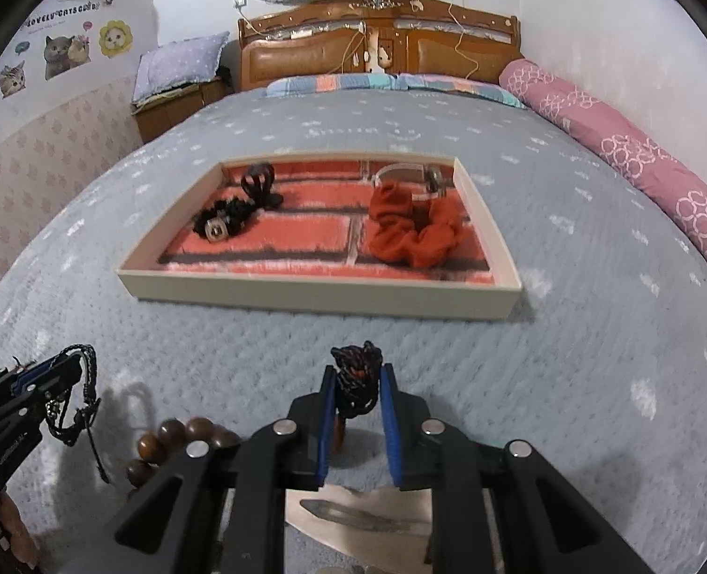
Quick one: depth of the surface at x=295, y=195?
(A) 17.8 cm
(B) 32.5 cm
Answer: B
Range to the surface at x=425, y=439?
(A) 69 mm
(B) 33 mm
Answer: A
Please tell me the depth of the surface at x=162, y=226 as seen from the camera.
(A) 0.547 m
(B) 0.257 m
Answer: B
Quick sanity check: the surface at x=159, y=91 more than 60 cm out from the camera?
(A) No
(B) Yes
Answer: B
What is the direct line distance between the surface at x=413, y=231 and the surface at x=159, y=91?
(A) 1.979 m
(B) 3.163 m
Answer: A
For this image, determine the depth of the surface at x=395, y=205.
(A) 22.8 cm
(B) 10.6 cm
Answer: A
